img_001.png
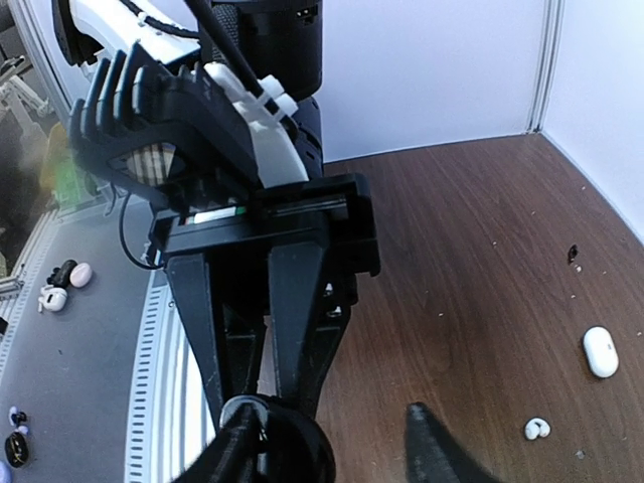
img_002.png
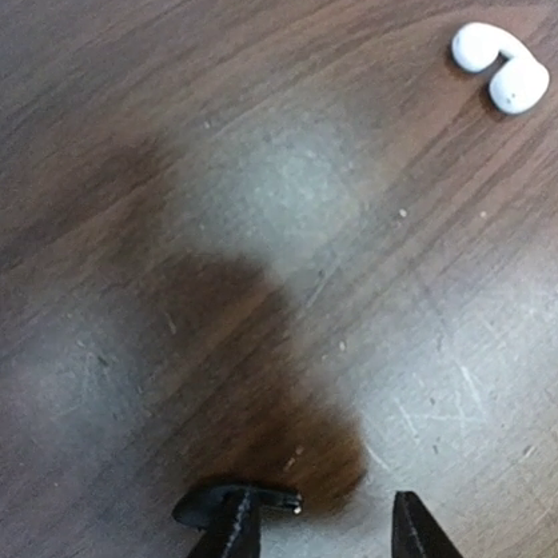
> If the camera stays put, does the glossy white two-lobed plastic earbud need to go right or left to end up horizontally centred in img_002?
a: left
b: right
a: left
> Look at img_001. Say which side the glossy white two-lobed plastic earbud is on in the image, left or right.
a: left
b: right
b: right
